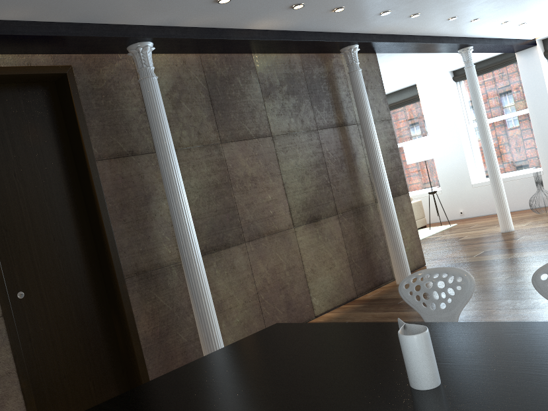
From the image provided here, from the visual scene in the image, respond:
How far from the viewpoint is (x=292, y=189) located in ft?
20.8

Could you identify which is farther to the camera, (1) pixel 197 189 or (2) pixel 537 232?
(2) pixel 537 232

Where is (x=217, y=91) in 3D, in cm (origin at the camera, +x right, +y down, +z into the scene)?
(-57, -113, 581)

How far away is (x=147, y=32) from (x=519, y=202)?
345 inches

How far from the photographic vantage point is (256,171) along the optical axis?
602 centimetres

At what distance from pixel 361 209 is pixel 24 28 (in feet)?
14.2

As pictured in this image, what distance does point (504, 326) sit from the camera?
2145 mm

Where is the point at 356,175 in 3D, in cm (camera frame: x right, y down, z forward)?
(100, -36, 714)

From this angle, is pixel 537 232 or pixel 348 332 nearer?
pixel 348 332

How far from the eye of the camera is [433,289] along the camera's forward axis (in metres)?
2.95

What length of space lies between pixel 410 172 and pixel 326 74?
6694 mm

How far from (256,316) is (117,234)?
5.46ft

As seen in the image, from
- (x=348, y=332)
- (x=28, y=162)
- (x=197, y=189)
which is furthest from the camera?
(x=197, y=189)

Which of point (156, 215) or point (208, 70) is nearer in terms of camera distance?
point (156, 215)

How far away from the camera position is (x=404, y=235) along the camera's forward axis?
7.65 meters

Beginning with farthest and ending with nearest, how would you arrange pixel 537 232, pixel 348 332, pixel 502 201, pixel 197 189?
pixel 502 201
pixel 537 232
pixel 197 189
pixel 348 332

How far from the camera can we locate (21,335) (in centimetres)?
440

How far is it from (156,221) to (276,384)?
128 inches

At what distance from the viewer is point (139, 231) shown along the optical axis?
4.97 meters

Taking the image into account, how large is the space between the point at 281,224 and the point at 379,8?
7.97 ft

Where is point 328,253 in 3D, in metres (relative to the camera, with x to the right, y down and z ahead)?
(0.61, 0.54, 6.58)

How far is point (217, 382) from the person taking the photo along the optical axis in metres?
2.27

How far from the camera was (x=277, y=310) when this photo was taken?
233 inches
